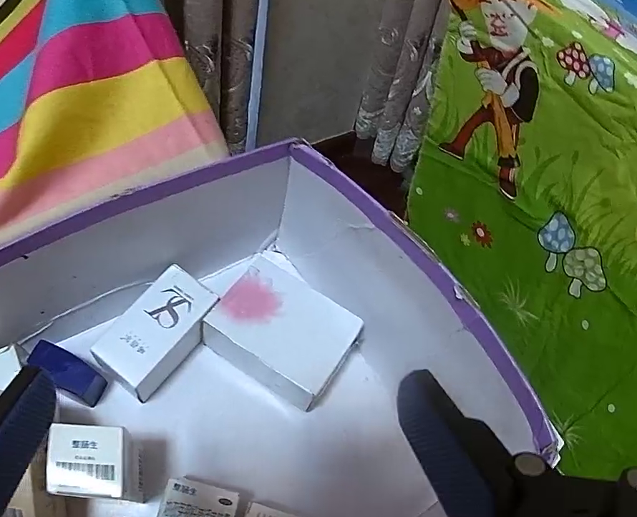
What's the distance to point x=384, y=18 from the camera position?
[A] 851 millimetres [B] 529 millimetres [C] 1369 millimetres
A

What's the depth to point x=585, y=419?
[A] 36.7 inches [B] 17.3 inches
B

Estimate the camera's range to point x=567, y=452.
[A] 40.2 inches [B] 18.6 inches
B

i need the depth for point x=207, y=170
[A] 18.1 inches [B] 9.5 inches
B

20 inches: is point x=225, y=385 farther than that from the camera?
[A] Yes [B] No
B

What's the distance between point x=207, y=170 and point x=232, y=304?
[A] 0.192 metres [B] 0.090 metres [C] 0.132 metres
B

